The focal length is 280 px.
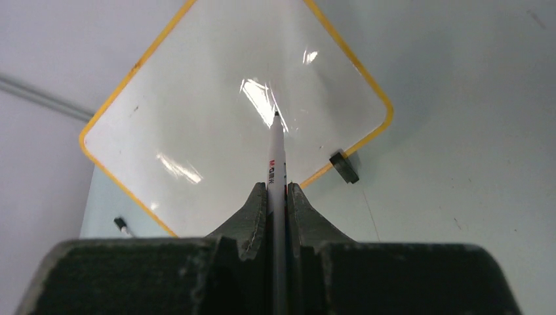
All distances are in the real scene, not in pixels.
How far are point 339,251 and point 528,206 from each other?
9.73 inches

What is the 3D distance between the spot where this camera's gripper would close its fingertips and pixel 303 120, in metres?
0.144

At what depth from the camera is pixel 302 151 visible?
292 millimetres

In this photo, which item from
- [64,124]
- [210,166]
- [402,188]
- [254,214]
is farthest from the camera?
[64,124]

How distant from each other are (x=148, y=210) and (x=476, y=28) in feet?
1.349

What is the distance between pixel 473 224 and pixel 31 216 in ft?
2.754

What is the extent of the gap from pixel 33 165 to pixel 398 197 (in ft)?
2.684

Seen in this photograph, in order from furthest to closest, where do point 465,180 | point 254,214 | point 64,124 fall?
point 64,124 → point 465,180 → point 254,214

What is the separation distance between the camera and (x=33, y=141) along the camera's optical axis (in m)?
0.690

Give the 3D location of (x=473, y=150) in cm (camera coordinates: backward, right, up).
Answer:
(-24.1, 16.7, 0.7)

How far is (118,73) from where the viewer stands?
69.0 cm

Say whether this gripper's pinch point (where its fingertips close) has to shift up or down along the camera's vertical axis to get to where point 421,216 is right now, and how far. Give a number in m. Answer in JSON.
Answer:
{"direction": "down", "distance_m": 0.034}

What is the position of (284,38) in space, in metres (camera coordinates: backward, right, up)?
(-0.256, 0.004, 0.109)

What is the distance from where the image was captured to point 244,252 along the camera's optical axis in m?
0.066

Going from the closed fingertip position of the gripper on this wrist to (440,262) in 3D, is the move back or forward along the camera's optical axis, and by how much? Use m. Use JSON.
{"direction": "back", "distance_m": 0.117}

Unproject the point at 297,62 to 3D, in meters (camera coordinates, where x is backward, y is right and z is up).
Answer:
(-0.262, 0.016, 0.089)

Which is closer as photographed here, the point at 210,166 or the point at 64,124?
the point at 210,166

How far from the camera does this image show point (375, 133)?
274 millimetres

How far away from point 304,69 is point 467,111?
154 mm

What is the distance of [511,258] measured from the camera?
205 mm

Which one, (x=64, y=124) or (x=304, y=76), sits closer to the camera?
(x=304, y=76)

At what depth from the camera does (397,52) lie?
31.6 cm

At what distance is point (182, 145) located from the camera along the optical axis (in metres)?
0.309

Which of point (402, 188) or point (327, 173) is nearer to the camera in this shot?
point (402, 188)

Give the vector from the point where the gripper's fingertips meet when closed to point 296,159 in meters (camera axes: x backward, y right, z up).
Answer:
(-0.146, 0.018, 0.016)

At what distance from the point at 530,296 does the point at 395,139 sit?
15.8 centimetres

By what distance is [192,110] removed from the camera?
0.962 ft
